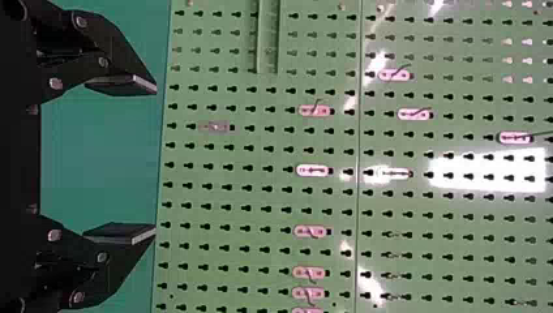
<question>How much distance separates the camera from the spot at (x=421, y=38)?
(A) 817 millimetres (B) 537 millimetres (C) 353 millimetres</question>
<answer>A</answer>
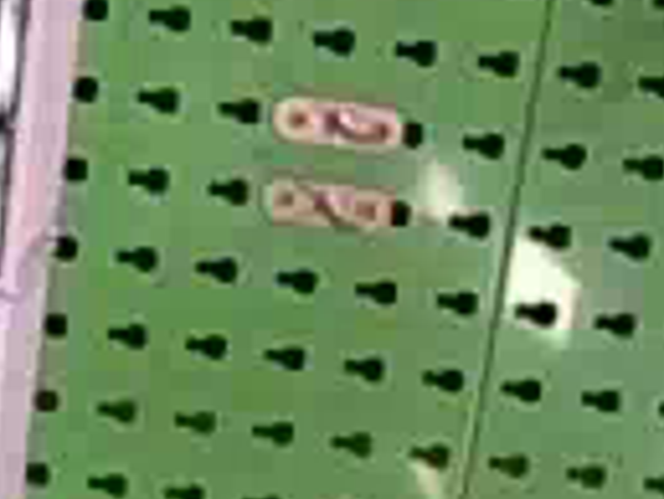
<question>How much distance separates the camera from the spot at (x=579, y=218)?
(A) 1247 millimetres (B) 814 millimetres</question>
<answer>B</answer>
